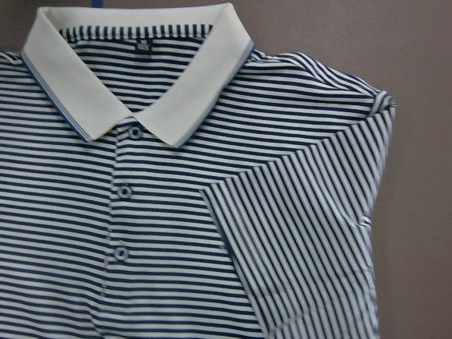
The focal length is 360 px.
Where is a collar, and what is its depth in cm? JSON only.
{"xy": [89, 107], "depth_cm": 29.7}
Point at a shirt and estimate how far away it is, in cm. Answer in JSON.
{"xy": [189, 173], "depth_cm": 29.8}
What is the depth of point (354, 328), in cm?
27.3
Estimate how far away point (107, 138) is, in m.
0.299
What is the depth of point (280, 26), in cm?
31.3
